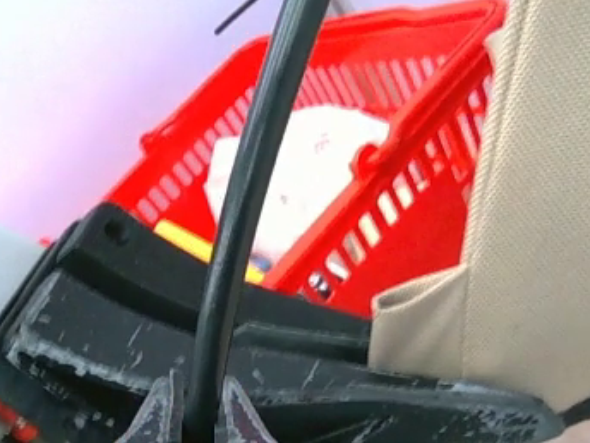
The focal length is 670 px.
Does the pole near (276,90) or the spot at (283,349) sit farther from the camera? spot at (283,349)
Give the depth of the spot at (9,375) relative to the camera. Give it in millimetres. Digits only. 142
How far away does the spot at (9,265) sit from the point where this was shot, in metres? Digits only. 0.168
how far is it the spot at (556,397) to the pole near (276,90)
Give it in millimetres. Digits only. 102
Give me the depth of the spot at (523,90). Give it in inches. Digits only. 5.1
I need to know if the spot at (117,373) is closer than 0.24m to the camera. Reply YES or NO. YES
